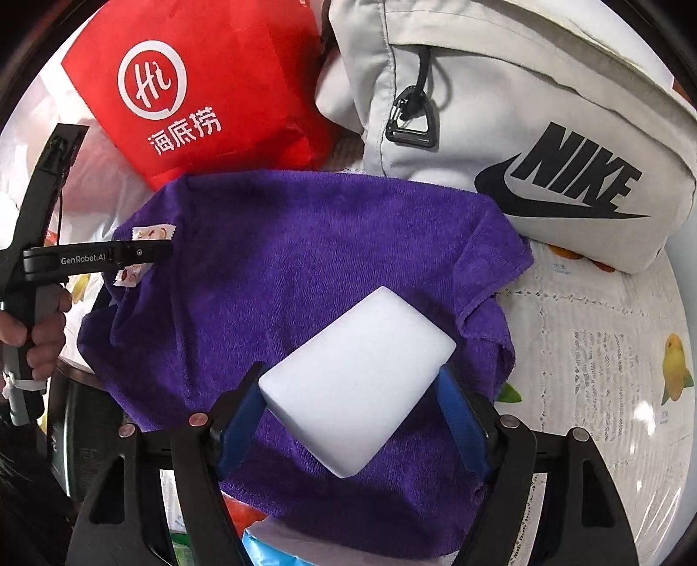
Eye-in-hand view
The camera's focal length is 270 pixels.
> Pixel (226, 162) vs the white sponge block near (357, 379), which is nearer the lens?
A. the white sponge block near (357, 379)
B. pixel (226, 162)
A. the white sponge block near (357, 379)
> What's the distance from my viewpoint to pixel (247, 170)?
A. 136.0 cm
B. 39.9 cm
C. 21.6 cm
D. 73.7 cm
C. 21.6 cm
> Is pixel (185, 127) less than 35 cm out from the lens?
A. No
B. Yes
B. Yes
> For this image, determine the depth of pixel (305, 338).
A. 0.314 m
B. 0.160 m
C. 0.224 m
B. 0.160 m
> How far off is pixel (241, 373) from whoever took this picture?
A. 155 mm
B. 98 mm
A. 155 mm
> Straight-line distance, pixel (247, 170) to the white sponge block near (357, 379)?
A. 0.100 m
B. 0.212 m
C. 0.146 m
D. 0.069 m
B. 0.212 m
